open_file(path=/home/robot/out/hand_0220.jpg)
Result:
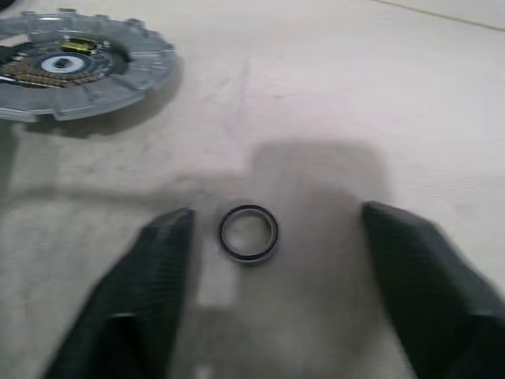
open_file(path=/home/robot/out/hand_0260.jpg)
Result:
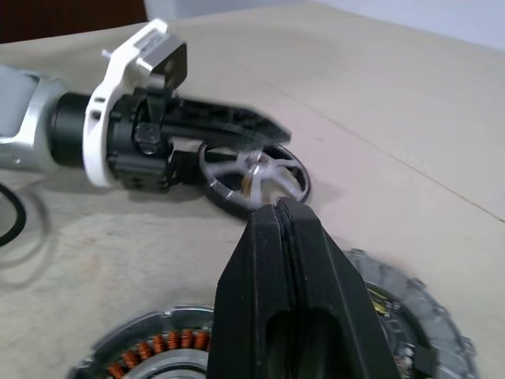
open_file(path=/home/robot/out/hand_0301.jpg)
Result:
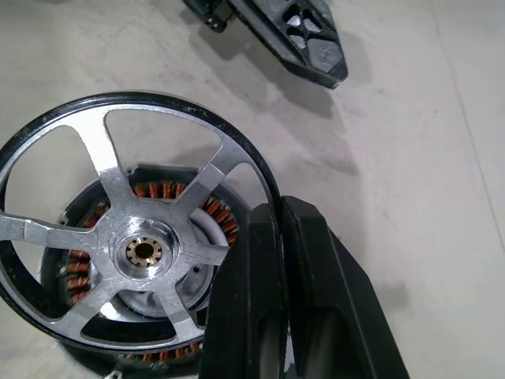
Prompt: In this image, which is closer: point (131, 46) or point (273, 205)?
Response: point (273, 205)

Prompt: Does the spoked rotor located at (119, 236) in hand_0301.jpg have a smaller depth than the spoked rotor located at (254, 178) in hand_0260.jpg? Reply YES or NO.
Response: YES

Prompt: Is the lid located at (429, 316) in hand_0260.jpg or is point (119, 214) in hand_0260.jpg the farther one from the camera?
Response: point (119, 214) in hand_0260.jpg

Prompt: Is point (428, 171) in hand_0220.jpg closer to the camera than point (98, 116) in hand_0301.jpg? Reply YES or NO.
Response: NO

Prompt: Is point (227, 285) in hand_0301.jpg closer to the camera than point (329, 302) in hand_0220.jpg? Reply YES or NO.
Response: YES

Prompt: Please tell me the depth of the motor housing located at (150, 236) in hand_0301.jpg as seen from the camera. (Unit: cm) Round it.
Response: 9 centimeters

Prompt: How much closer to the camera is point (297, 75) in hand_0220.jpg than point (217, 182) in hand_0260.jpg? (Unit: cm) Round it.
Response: 7 centimeters

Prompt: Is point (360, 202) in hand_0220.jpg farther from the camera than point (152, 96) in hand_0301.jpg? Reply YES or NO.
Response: YES

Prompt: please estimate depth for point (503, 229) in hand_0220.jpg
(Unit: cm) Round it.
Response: 10 centimeters

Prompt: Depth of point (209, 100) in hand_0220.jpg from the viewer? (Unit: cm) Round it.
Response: 14 centimeters

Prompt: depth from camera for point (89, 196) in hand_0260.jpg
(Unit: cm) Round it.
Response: 23 centimeters

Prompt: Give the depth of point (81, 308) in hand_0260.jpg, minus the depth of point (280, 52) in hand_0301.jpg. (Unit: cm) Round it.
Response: 3 centimeters

